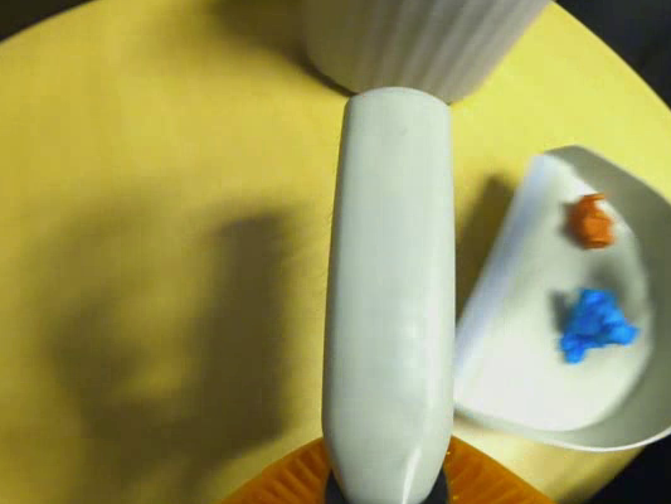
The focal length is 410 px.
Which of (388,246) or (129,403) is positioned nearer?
(388,246)

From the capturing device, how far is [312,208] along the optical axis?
0.24 m

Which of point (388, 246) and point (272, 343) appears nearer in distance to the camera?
point (388, 246)

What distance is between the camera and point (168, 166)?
23.6 cm

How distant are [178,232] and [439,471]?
0.20 m

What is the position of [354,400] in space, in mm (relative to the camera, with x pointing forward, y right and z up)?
(94, 4, -42)

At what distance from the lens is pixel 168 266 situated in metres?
0.22

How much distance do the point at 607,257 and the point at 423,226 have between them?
0.21 metres

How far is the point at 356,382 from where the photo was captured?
9.6 cm

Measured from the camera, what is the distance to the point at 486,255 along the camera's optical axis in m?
0.24

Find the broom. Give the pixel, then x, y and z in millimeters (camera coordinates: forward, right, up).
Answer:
(388,285), at (101, 13, -10)

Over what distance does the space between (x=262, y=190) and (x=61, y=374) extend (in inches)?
7.25

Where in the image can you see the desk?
[79, 296]

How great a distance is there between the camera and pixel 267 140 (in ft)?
0.82

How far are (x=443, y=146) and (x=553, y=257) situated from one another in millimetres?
161

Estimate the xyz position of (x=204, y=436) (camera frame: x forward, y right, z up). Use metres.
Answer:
(0.198, -0.077, -0.117)

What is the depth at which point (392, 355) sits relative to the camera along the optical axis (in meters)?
0.10

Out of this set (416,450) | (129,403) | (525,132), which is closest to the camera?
(416,450)

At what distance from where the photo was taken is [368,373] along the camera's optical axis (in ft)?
0.31
